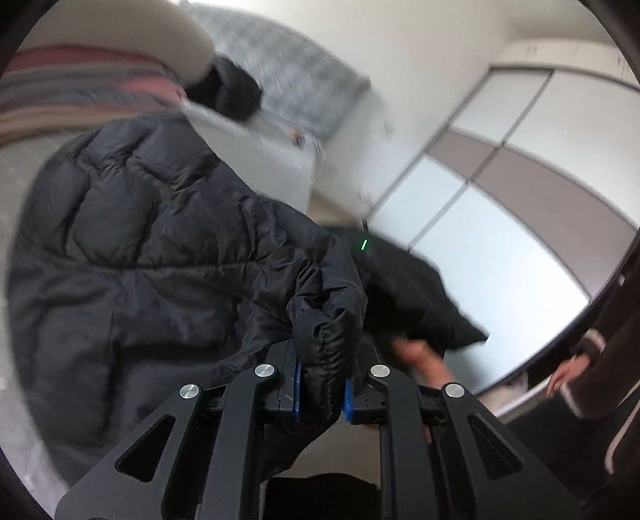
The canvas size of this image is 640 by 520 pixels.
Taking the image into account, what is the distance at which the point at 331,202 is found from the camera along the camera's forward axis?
6.777 ft

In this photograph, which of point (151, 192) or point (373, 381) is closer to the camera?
point (373, 381)

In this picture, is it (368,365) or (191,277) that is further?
(191,277)

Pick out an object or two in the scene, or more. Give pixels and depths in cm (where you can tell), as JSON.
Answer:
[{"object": "striped fabric", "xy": [80, 84]}, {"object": "black puffer jacket", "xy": [160, 248], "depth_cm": 15.0}]

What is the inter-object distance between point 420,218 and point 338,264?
1.463m

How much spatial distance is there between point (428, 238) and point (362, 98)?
1.159 meters

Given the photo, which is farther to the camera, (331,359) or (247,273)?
(247,273)

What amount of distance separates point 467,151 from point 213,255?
1.614 meters

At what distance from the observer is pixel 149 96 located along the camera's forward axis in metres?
0.473

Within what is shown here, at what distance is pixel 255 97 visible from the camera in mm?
1069

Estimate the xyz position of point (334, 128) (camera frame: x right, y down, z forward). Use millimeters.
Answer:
(117, -975, 1618)

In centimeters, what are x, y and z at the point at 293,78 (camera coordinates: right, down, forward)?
(-17.1, -129.4, 138.3)

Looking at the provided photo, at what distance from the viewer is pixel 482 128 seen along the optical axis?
3.751ft

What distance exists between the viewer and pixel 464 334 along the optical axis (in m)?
0.172

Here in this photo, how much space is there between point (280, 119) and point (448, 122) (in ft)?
4.386

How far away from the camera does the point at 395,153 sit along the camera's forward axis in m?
1.788

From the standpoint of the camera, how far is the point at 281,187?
77.5 cm

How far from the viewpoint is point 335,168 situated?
1886 mm
